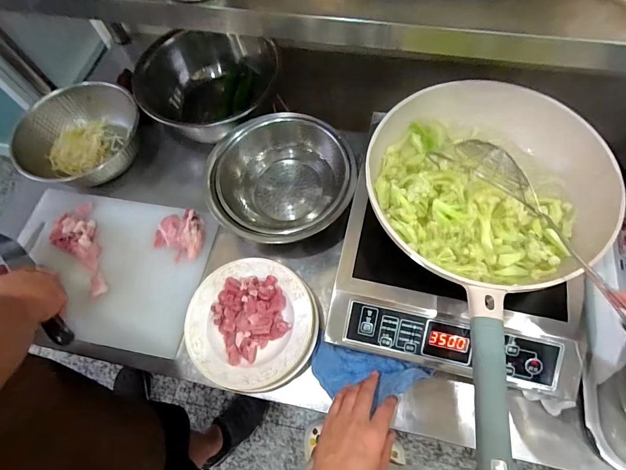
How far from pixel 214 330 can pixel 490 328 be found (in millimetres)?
402

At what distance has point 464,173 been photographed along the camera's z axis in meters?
0.49

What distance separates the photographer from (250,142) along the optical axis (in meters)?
0.63

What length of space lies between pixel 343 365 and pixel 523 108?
50.7 cm

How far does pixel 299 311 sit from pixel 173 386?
107.1 centimetres

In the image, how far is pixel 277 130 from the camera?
63.2 cm

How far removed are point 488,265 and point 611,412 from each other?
284mm

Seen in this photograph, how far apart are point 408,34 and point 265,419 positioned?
4.146 feet

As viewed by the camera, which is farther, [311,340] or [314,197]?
[314,197]

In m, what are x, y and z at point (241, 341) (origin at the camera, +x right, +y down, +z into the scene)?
(-0.111, 0.165, 0.538)

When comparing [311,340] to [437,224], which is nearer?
[437,224]

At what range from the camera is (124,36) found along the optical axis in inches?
38.40

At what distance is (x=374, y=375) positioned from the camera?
487 millimetres

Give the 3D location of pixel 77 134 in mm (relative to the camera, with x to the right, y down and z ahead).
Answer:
(-536, -228, 805)

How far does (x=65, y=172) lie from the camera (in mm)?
751

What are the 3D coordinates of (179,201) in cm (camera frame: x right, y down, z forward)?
(-32.0, -8.0, 84.0)

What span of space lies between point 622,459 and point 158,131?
983 millimetres

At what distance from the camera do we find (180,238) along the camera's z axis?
0.64 metres

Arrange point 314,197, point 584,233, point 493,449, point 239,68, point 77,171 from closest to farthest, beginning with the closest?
1. point 493,449
2. point 584,233
3. point 314,197
4. point 77,171
5. point 239,68

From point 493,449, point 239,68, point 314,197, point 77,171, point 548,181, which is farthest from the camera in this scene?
point 239,68

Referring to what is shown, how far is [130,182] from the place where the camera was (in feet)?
2.52

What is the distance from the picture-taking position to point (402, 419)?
51.9 centimetres

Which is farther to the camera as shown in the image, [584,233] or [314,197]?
[314,197]
